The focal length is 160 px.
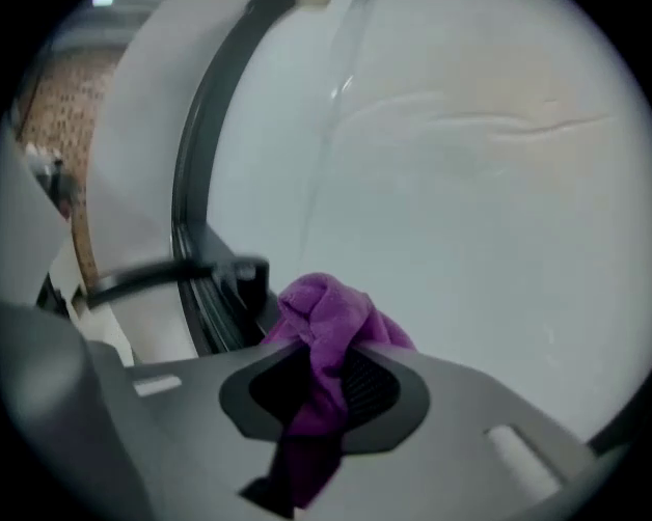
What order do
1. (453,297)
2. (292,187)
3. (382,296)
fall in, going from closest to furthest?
(453,297)
(382,296)
(292,187)

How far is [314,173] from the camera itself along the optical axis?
13.9 cm

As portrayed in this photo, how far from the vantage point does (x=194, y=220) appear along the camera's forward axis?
1.157 feet

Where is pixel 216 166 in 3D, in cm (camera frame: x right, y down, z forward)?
(-27.9, -23.8, 31.6)

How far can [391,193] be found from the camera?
9.9 cm

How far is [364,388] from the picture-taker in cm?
6.9

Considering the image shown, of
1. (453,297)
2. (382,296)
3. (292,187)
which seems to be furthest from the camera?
(292,187)

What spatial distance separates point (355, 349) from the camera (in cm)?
7.9

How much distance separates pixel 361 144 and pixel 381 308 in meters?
0.129

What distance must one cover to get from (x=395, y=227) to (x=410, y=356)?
0.259ft

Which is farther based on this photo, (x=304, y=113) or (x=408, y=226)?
(x=304, y=113)

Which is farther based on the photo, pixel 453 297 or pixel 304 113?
pixel 304 113

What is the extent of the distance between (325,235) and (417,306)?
9.3 centimetres

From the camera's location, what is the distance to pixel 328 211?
0.438ft

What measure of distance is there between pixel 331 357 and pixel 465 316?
87mm

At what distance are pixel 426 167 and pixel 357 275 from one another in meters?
0.091

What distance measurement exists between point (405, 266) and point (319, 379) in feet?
0.298

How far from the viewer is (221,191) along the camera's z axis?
0.963 ft

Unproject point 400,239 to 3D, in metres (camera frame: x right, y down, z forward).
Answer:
(0.050, -0.014, 0.099)

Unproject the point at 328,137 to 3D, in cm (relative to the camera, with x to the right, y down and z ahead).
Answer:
(0.2, -11.4, 12.4)

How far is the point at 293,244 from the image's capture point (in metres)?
0.165

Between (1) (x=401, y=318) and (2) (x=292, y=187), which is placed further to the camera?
(2) (x=292, y=187)

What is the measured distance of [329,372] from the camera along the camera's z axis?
0.082 metres
